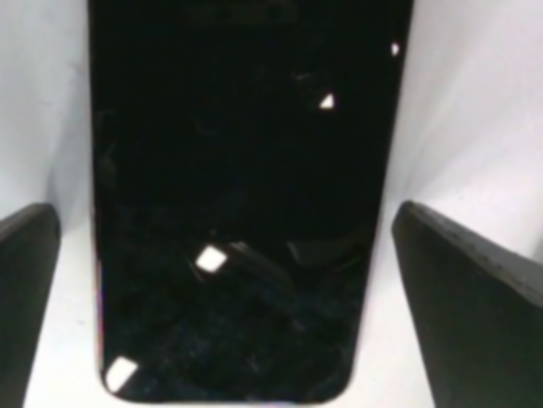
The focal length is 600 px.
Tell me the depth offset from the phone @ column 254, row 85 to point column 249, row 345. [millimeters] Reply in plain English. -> That's about 31 mm.
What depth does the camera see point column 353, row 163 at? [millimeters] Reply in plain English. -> Maybe 148 mm.
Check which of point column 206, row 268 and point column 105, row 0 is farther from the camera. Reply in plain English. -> Point column 206, row 268 is further.
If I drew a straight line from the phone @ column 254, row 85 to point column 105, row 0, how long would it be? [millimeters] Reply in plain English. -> It comes to 38 mm.
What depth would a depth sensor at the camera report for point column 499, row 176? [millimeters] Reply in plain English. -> It's roughly 160 mm from the lens.
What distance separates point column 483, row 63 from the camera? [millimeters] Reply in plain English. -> Somewhere near 146 mm.
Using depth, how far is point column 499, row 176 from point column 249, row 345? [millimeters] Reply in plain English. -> Looks like 80 mm.
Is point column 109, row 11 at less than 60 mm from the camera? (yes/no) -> No.
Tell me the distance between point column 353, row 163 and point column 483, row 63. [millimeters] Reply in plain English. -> About 40 mm, straight-line.
